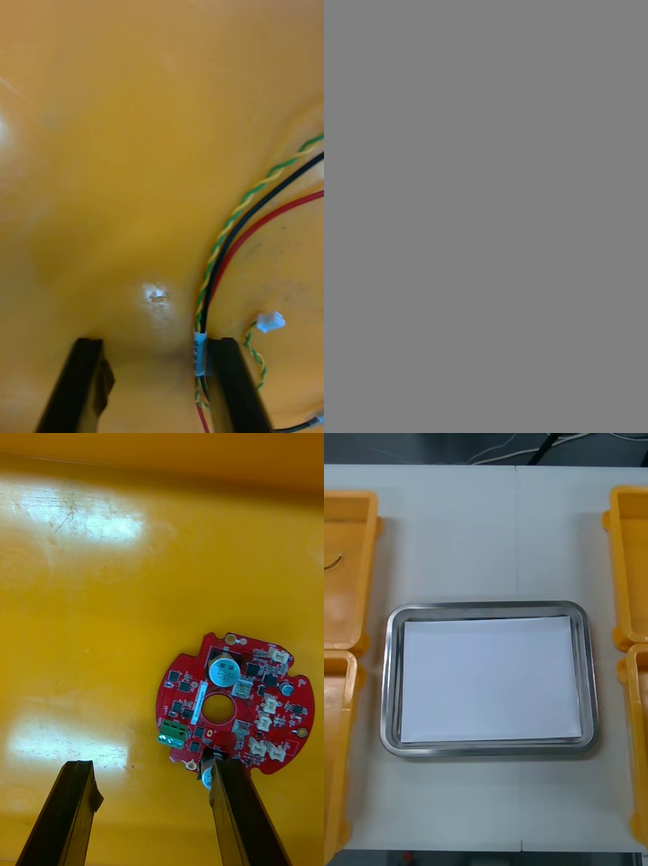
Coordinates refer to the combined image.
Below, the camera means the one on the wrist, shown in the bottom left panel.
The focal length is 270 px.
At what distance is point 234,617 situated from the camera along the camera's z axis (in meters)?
0.152

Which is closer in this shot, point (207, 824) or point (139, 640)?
point (139, 640)

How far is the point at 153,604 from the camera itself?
0.492ft

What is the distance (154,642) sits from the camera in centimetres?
15.5

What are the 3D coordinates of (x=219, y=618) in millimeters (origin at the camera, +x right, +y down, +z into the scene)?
(36, -14, 152)

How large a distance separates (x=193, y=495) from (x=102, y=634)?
8.9 centimetres

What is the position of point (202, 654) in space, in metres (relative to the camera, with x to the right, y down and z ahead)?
(0.027, 0.007, 0.153)

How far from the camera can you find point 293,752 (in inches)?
6.11

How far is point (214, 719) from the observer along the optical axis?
0.531 ft

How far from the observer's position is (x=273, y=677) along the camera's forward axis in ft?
0.478

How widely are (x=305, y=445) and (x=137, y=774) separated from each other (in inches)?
8.29

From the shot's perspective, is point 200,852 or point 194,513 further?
point 200,852

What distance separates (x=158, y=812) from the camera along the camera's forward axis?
18.4 cm

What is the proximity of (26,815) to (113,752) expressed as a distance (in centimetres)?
8.1

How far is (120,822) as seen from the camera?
0.186 meters

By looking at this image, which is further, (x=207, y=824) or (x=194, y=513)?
(x=207, y=824)

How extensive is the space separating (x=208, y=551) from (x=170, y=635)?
0.051 meters
